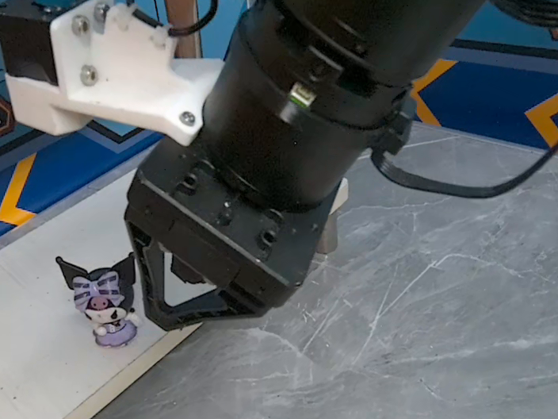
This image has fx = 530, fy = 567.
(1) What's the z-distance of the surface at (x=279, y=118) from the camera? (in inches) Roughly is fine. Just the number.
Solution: 7
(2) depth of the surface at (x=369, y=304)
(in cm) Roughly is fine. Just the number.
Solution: 47
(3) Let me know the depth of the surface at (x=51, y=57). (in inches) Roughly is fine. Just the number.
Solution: 8
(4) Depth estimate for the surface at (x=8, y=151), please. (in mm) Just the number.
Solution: 601
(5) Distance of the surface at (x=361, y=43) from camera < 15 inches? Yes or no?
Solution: Yes.
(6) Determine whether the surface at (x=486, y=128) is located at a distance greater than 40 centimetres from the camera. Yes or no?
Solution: Yes.
